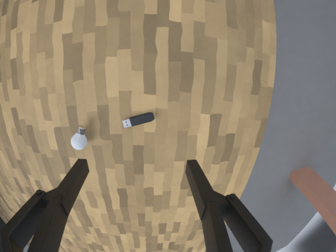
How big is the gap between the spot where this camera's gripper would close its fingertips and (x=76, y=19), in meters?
0.22

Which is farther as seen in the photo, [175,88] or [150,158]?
[150,158]

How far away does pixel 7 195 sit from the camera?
274 mm

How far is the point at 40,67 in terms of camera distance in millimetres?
181

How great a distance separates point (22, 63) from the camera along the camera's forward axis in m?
0.17

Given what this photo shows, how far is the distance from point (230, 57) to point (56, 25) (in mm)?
274

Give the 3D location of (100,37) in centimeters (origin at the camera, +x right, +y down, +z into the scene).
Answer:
(-9.1, -12.6, 18.3)

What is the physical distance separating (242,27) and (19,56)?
377mm

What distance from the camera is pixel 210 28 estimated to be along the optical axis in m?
0.20

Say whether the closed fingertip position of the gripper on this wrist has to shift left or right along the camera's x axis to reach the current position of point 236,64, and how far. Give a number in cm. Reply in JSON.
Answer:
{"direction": "right", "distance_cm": 13.7}

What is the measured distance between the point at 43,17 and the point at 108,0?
4.51 inches

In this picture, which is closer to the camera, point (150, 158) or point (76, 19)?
point (76, 19)

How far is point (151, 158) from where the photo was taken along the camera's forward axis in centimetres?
26.2

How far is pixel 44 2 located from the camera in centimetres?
14.0

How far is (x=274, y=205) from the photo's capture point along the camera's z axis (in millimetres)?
1712

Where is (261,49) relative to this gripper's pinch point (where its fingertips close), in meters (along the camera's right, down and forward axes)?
(0.189, -0.162, 0.080)

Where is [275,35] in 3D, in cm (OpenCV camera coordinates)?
(19.7, -15.8, 20.5)

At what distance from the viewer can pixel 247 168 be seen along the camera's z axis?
0.982ft

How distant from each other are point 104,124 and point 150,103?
0.08 meters

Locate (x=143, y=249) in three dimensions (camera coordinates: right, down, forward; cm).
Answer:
(-6.7, 39.4, 39.2)

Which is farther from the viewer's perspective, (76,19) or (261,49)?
(261,49)

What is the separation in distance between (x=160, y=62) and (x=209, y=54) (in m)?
0.07

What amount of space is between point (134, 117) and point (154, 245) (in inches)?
16.29

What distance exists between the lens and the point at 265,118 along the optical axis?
261 millimetres
